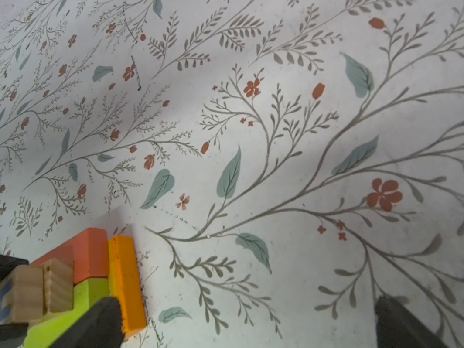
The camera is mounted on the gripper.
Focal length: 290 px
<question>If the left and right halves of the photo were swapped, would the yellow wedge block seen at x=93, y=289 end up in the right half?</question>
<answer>yes</answer>
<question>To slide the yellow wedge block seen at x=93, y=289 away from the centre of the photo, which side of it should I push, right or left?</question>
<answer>right</answer>
